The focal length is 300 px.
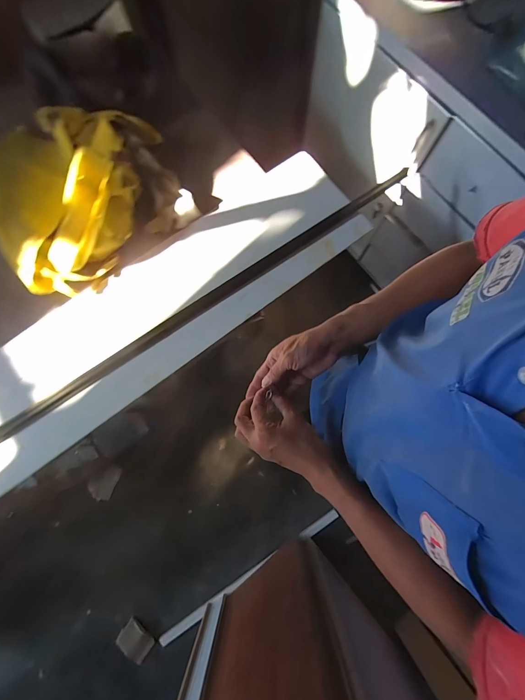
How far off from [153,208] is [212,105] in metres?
0.68

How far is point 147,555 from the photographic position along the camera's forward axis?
1342 millimetres

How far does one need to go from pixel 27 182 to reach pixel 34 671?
1.81 metres

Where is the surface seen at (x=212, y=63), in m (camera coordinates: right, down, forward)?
(-0.157, -0.900, 0.930)

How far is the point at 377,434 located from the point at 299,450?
11.0 centimetres

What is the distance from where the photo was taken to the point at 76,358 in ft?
1.98

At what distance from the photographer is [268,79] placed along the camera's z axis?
0.89 metres

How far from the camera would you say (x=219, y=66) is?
928 millimetres

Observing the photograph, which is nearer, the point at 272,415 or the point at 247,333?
the point at 272,415

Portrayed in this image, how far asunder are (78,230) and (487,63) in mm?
944

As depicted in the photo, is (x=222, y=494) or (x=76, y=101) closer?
(x=76, y=101)

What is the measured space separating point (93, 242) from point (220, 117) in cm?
85.1

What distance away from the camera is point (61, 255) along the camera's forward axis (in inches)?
22.26

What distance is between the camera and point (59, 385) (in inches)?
23.14

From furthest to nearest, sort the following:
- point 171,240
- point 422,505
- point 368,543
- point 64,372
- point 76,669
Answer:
point 76,669, point 171,240, point 64,372, point 368,543, point 422,505

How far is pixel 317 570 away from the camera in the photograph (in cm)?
110.1

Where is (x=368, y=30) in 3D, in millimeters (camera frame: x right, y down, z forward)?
(253, -760, 701)

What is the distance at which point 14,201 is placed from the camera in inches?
22.47

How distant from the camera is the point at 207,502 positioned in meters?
1.30

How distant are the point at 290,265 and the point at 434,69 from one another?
1.826 feet

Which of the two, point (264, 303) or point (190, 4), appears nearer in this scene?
point (264, 303)

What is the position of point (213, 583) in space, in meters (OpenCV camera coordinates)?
(-0.210, 1.001, 1.282)

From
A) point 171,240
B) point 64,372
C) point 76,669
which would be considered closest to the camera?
point 64,372
